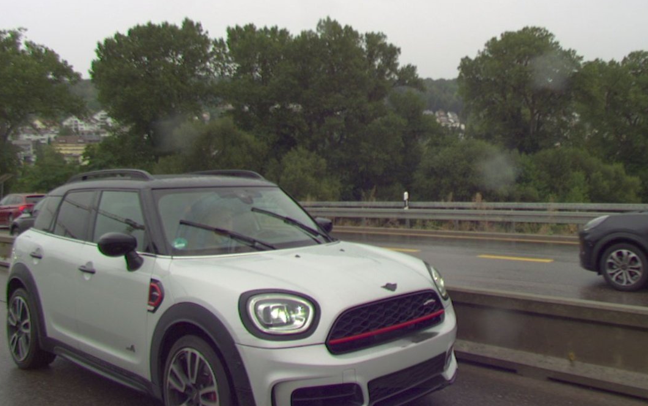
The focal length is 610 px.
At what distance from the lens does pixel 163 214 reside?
583 centimetres

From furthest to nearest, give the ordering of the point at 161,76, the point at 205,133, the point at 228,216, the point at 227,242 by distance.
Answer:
the point at 161,76, the point at 205,133, the point at 228,216, the point at 227,242

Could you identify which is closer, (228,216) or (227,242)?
(227,242)

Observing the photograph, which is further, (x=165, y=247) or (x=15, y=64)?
(x=15, y=64)

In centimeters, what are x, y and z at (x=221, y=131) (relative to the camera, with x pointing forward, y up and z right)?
(7697, 858, -1254)

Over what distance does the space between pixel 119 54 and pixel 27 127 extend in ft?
47.4

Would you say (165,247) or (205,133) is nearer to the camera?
(165,247)

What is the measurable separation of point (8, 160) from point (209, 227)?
283 feet

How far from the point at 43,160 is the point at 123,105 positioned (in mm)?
13135

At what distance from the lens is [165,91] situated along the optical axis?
80866mm

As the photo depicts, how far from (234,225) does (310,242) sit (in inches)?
29.5

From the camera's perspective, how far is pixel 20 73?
253ft

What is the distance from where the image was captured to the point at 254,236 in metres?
5.20

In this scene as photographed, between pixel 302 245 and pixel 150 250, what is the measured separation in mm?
1545

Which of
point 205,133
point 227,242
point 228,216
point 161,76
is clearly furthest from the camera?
point 161,76

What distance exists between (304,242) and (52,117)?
280 feet

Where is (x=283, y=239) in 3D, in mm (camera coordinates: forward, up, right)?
(5090, -290, -316)

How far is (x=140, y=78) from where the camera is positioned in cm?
8051

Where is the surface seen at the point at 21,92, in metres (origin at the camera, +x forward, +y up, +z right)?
(77.32, 13.13, -36.44)

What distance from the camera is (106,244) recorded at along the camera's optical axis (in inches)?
192

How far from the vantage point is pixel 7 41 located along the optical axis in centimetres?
8258

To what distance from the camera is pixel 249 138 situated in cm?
7886

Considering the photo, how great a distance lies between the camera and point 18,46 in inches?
3228
